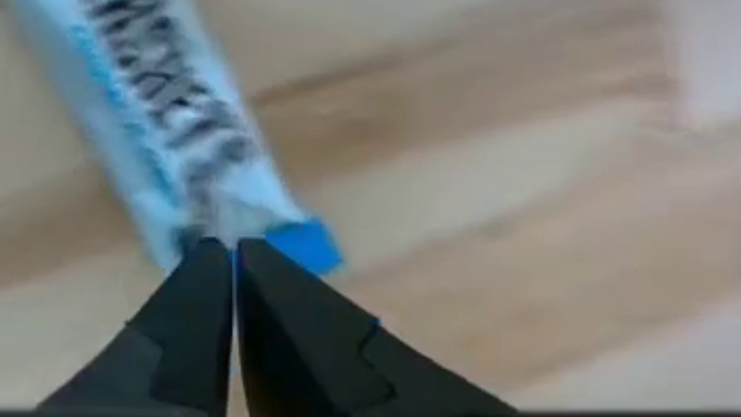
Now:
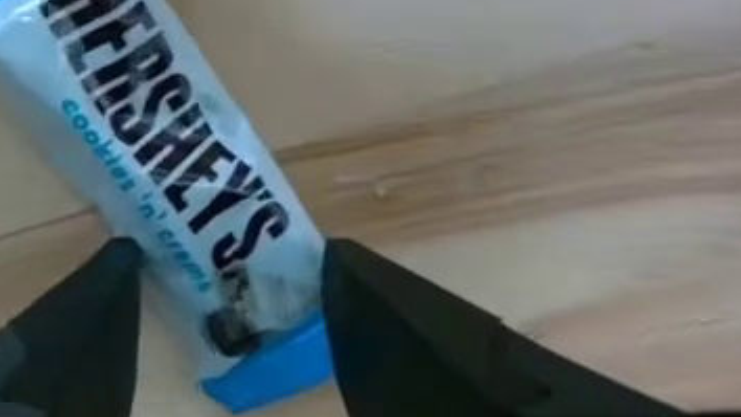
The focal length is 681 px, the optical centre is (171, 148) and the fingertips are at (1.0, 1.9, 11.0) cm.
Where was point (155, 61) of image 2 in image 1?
[152, 3]
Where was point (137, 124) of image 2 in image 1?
[131, 54]
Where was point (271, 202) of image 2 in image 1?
[237, 134]
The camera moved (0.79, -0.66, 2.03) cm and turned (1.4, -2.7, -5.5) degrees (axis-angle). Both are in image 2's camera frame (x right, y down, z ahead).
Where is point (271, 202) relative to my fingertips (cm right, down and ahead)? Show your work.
Same point in image 1: (237, 134)
Lens distortion: small
Corrected for the turn = (237, 134) rotated by (-1.4, 2.7, 5.5) degrees = (270, 159)
Disparity in y = 159 − 202 = -43 px
Pixels from centre = 159 − 148 = 11 px
Depth = (focal length × move down − pixels from centre × move ahead) / disparity = (681 × (-0.66) − 11 × 2.03) / (-43) = (-449.46 − 22.33) / (-43) = -471.79 / (-43) = 11.0 cm
Right of the camera = (x − centre x) × depth / focal length = (271 − 171) × 11.0 / 681 = 1.6 cm
Down from the camera = (y − centre y) × depth / focal length = (202 − 148) × 11.0 / 681 = 0.9 cm
Offset = (right, down, depth) − fingertips = (1.6, 0.9, 11.0) − (1.0, 1.9, 11.0) = (0.6, -1.0, 0.0) cm
Between the fingers? yes
